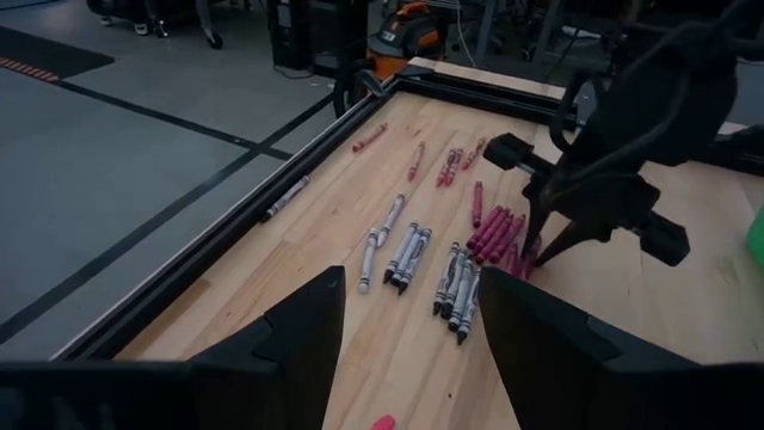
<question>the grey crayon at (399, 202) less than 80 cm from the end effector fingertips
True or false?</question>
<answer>true</answer>
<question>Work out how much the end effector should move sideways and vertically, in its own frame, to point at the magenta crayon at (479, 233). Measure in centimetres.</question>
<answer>right 9.0, down 10.0</answer>
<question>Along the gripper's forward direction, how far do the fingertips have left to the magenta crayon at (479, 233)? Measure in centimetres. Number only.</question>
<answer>28.6</answer>
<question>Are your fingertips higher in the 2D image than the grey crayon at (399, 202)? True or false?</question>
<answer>false</answer>
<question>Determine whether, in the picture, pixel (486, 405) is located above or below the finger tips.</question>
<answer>below</answer>
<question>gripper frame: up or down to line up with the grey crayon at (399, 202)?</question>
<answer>down</answer>
